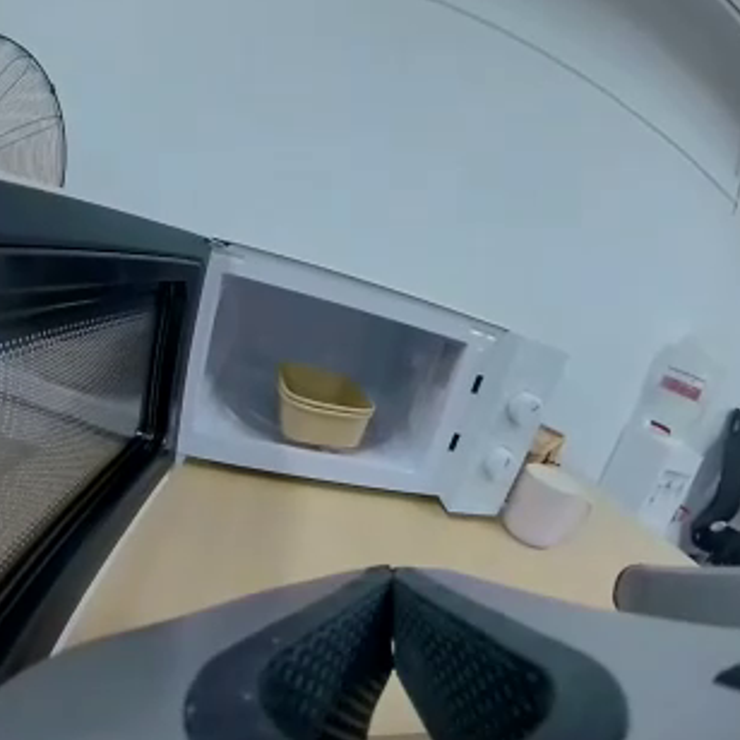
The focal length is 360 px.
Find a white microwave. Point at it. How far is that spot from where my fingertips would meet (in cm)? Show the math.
Where the fingertips would meet: at (414, 553), depth ≈ 11.0 cm
White microwave: at (455, 388), depth ≈ 44.4 cm
Ahead = object depth - fingertip depth = 44.4 - 11.0 = 33.4 cm
Right of the fingertips ≈ 7.4 cm
Down from the fingertips ≈ -5.2 cm
Distance = √(ahead² + right² + down²) = √(33.4² + 7.4² + (-5.2)²) = 34.6 cm
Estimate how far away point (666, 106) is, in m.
1.184
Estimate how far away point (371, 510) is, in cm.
44.1
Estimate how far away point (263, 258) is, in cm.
34.3
